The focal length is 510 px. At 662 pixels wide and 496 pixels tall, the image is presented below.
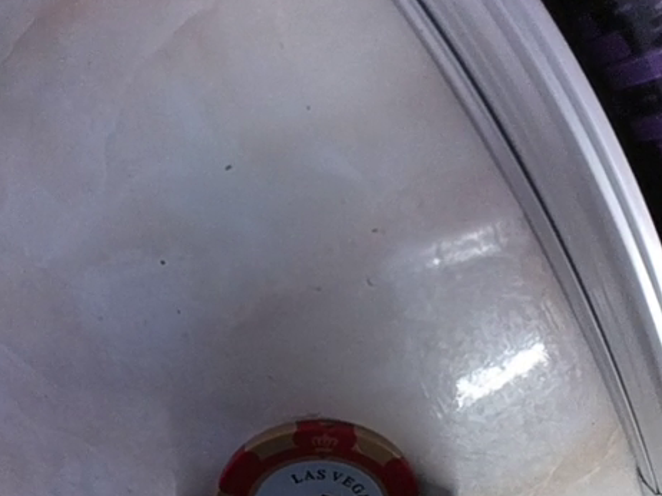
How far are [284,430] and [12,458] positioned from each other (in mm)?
61

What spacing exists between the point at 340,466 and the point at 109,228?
0.194 ft

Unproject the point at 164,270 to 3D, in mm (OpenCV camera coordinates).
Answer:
(-28, 4, 81)

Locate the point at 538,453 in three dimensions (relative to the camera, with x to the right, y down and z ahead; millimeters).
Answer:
(42, 41, 91)

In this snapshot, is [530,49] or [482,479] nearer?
[530,49]

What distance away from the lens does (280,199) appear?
3.14 inches

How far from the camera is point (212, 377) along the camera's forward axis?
0.085 m

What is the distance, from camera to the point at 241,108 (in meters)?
0.077

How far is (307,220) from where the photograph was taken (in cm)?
8.1

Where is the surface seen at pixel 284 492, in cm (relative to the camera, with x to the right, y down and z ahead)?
(-0.9, 4.6, 8.8)

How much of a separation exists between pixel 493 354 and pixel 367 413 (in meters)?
0.025

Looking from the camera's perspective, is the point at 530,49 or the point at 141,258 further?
the point at 141,258

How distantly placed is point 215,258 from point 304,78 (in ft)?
0.106

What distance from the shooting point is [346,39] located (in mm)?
76

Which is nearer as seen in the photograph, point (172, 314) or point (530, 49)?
point (530, 49)

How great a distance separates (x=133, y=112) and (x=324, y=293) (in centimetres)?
4.3

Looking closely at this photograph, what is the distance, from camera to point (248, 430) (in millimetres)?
87

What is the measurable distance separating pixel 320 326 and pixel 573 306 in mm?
47

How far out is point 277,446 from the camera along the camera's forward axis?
0.283ft

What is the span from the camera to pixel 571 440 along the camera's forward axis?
0.091 m

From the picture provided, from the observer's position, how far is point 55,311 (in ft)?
0.267
